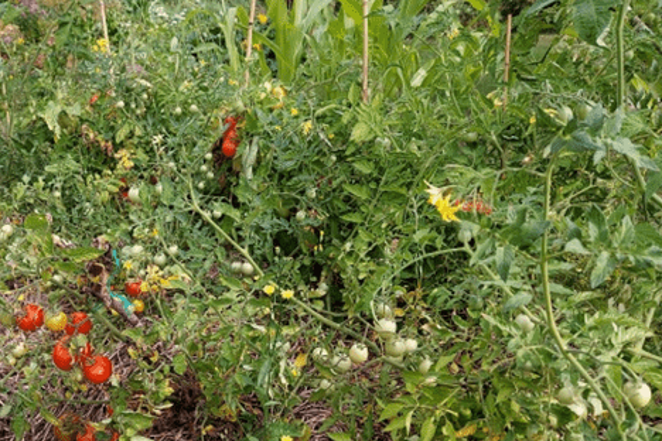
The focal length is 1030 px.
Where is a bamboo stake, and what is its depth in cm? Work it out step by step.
Location: (507, 60)
Opposite edges: (504, 109), (509, 14)
Span in pixels = √((509 - 504)² + (109 - 14)²) = 95 px
Actual span ≈ 34.0 cm
Depth = focal length × actual span / span in pixels = 1030 × 34.0 / 95 = 368.6 cm
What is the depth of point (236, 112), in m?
3.893
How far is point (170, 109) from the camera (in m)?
4.121
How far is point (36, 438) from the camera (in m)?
4.062
